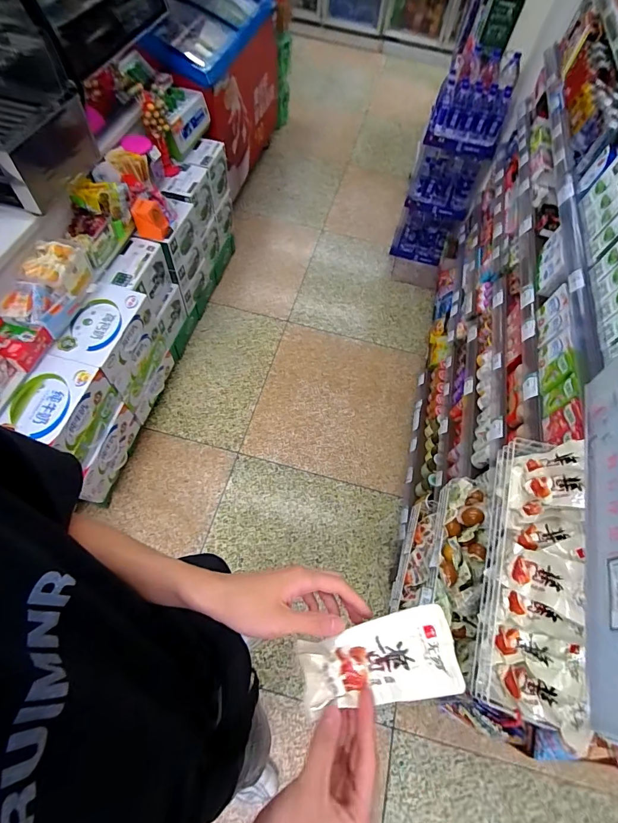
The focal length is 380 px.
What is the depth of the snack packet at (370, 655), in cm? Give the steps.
Edges: (302, 674), (454, 647)
Real size ~ 15.2 cm
Size in pixels = sqrt((454 - 302)**2 + (674 - 647)**2) = 154 px
Depth = focal length * real size / size in pixels = 380 * 15.2 / 154 = 37.5 cm
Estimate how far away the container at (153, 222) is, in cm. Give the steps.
Edges: (150, 198), (150, 240)
Real size ~ 16.9 cm
Size in pixels = 240 - 198 = 42 px
Depth = focal length * real size / size in pixels = 380 * 16.9 / 42 = 152.9 cm
